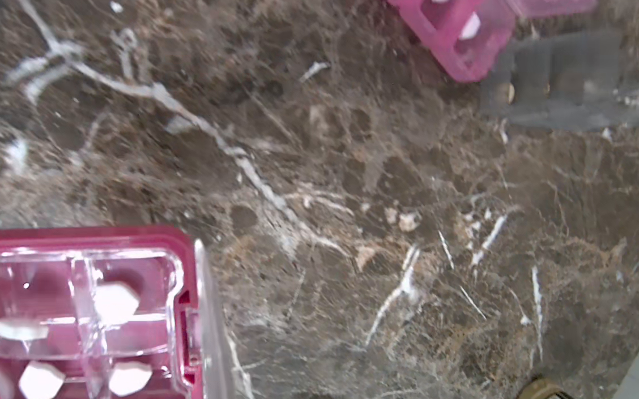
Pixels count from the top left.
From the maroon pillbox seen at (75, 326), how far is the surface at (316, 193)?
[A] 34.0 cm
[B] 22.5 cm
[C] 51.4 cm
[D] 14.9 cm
[D]
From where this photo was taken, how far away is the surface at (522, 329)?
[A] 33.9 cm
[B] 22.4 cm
[A]
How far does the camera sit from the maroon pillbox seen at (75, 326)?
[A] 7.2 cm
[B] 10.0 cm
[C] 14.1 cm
[B]
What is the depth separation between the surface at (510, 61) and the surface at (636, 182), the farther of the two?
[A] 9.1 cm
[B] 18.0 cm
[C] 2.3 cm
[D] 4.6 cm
[A]
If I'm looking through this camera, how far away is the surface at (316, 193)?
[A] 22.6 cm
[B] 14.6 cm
[A]
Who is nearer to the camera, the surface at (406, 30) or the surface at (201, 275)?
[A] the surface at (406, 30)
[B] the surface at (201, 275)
[B]
